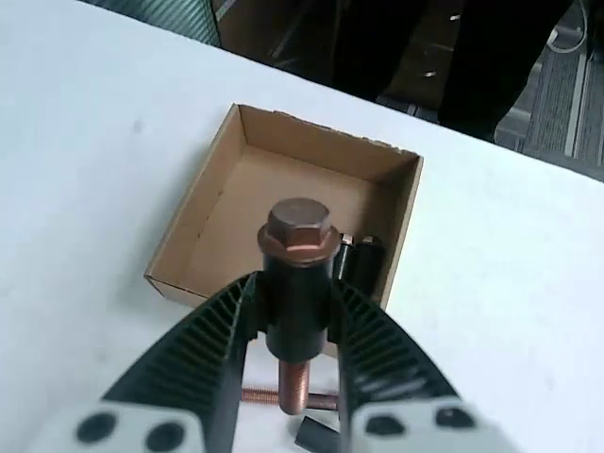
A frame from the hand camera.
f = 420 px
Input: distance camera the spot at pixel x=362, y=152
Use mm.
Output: 339
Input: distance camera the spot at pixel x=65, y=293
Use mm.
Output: 315
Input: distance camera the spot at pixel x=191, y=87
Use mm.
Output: 412
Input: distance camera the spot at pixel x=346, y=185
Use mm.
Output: 366
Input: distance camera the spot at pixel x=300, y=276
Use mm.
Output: 111
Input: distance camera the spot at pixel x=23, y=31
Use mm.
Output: 437
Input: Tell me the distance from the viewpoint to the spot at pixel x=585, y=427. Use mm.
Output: 288
